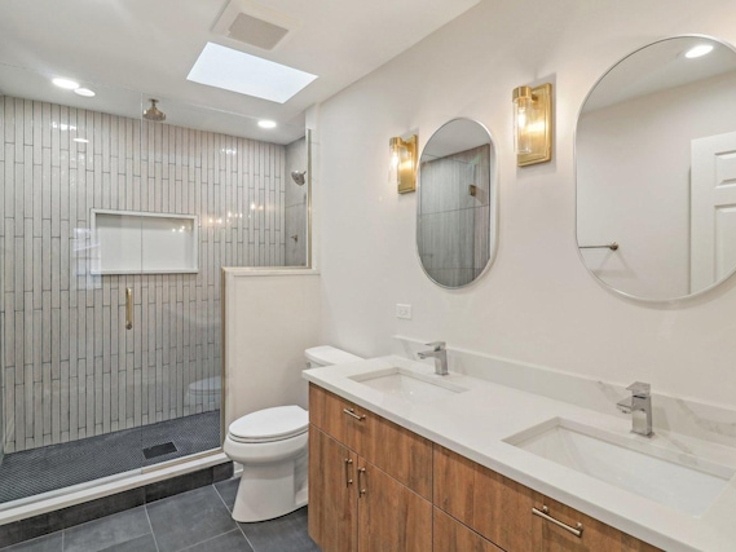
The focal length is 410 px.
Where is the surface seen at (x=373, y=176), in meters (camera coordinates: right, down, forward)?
(0.03, -0.62, 2.56)

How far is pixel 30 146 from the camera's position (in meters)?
2.59

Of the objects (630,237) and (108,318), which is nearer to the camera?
(630,237)

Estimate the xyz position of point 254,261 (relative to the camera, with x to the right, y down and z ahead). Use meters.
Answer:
(-0.86, -0.11, 3.10)

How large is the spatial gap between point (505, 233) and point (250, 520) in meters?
1.99

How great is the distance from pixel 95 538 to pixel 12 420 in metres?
1.06

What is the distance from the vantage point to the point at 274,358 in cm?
290

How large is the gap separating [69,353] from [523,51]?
317 cm

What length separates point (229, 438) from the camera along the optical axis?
2316 mm

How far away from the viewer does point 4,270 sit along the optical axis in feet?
8.20

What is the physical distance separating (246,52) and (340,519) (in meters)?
2.43

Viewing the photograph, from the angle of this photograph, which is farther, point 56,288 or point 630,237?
point 56,288

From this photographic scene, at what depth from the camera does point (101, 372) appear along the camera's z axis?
2777mm

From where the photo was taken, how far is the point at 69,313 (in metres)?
2.70

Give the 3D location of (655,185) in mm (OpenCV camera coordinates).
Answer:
(944, -298, 1384)

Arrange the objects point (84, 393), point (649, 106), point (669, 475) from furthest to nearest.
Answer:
point (84, 393)
point (649, 106)
point (669, 475)

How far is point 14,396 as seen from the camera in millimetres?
2568

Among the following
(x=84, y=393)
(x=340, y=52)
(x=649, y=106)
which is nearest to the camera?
(x=649, y=106)

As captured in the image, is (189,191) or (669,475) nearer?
(669,475)

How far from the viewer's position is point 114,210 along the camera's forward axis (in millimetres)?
2783

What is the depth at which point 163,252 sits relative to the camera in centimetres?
301

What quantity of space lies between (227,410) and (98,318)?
1.06m

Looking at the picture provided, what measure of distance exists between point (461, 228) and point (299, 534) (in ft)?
5.81
